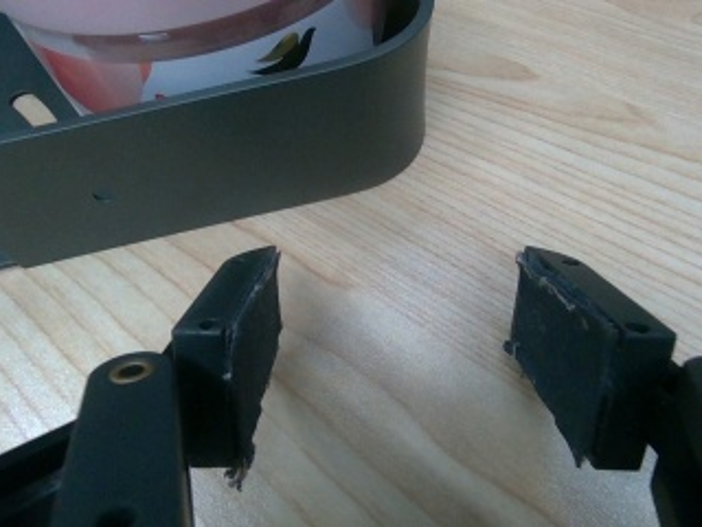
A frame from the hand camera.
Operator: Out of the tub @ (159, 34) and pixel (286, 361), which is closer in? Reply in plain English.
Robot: Going with the tub @ (159, 34).
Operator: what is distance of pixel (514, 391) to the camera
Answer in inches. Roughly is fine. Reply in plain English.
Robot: Roughly 4 in.
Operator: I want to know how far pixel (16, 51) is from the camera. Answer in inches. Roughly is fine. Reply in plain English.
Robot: The depth is 7 in.
